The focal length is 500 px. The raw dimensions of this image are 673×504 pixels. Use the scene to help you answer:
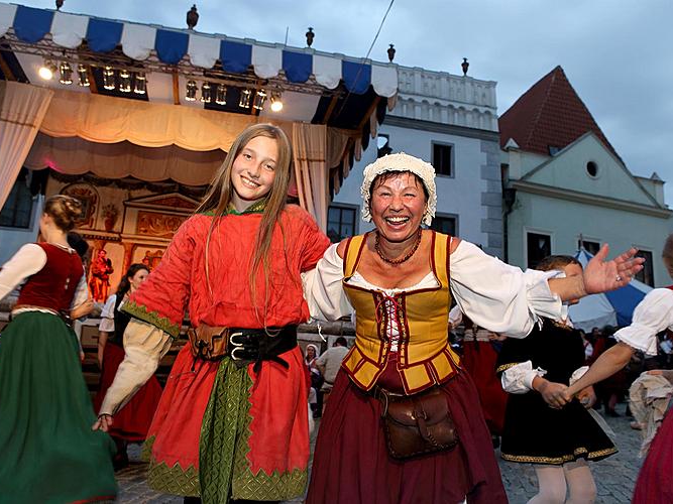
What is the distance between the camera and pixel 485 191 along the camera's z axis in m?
17.5

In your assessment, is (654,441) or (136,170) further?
(136,170)

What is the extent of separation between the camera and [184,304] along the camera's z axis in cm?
218

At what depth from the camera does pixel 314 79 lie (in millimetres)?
8840

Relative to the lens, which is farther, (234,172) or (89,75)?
(89,75)

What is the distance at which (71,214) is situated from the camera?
3.73m

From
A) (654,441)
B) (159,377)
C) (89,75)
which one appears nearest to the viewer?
(654,441)

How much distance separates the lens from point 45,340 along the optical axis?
3379mm

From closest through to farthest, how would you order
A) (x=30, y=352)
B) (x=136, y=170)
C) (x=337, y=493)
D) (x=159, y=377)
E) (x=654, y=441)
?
(x=337, y=493) → (x=654, y=441) → (x=30, y=352) → (x=159, y=377) → (x=136, y=170)

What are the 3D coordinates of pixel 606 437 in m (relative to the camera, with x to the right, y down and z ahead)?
(1.63, 1.12, 3.04)

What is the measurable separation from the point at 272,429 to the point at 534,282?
3.97ft

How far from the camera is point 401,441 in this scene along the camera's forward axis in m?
1.95

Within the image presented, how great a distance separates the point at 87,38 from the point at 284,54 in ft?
10.5

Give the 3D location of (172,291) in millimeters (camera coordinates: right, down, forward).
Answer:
(-698, 169, 2119)

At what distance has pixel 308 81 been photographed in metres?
9.09

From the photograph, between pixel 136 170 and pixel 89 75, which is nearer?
pixel 89 75

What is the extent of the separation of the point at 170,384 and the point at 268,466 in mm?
533

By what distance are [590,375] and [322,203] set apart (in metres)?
7.27

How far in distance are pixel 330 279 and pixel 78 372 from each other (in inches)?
83.6

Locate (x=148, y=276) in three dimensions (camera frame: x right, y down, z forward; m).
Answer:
(-0.80, 0.11, 2.12)

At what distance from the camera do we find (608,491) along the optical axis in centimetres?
468

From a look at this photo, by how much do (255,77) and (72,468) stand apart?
787 cm

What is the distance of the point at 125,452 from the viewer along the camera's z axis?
505cm
